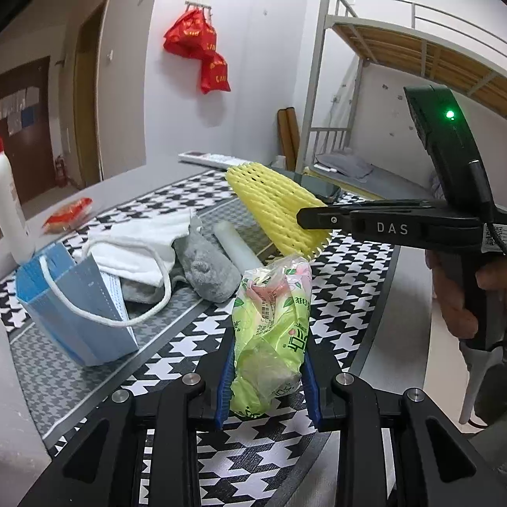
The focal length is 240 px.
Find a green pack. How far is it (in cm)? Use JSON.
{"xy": [272, 302], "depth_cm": 11.3}
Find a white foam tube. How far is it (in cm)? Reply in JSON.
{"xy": [242, 256], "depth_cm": 22.3}
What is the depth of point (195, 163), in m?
0.465
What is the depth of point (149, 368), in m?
0.138
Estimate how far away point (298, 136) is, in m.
2.095
